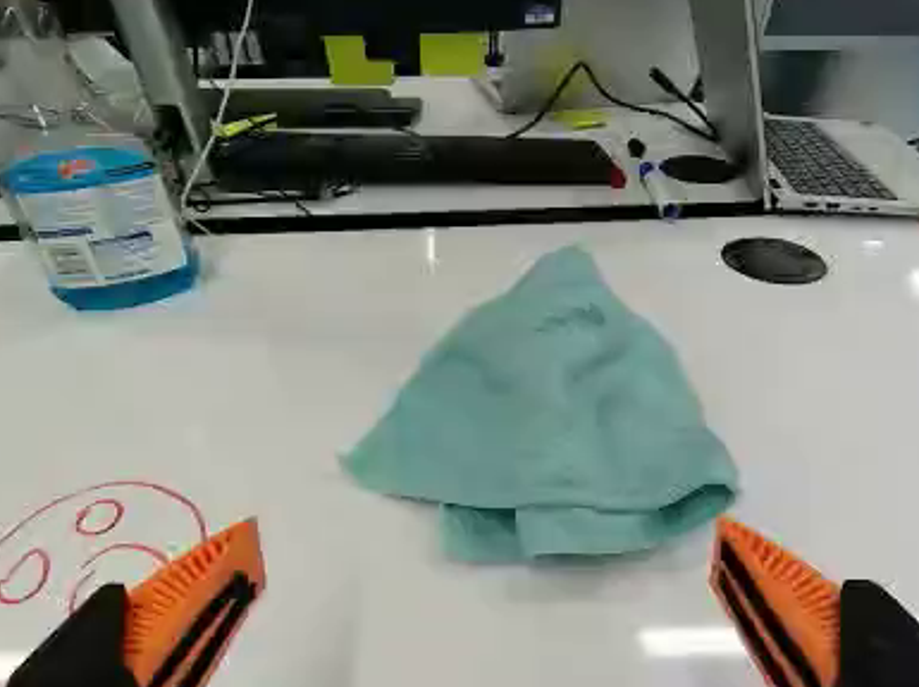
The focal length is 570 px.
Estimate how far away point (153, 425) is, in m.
0.360
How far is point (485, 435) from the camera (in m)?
0.313
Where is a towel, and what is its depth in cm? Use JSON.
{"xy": [550, 425], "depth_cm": 30.6}
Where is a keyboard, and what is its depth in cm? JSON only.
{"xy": [817, 168], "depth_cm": 64.9}
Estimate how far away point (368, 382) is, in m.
0.393
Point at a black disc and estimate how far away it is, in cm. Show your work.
Position in the image: (769, 258)
Endpoints: (721, 254), (825, 267)
Span in pixels = sqrt((825 - 721)**2 + (267 - 254)**2) = 105 px
True span ~ 9.1 cm
Depth = focal length * true span / span in pixels = 570 * 9.1 / 105 = 49.4 cm
